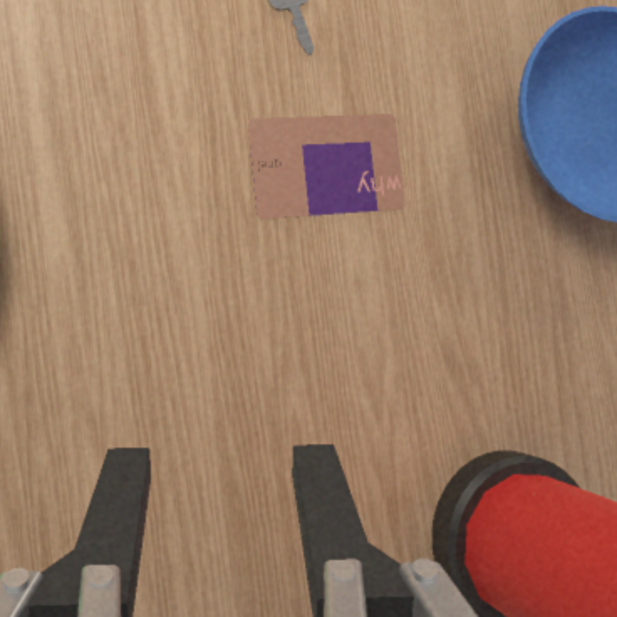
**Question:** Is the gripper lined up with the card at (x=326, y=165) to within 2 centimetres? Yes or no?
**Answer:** No

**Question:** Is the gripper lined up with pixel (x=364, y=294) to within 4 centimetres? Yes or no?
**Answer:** No

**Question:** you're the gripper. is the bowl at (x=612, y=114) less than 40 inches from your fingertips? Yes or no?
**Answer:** Yes

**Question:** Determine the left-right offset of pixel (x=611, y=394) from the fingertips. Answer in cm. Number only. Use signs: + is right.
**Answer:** 23

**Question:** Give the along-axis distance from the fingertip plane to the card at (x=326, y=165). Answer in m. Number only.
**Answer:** 0.24

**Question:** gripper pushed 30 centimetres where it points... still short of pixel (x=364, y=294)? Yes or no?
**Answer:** No

